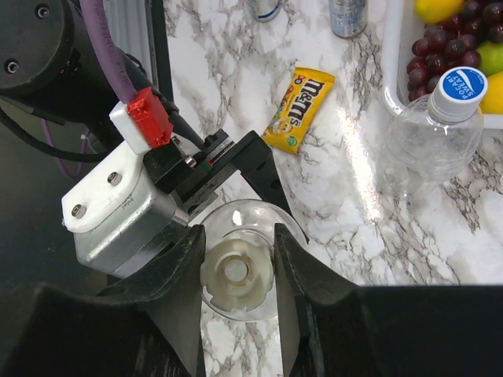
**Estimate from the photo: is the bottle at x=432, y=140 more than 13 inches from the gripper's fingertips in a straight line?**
No.

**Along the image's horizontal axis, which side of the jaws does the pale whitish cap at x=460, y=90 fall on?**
Right.

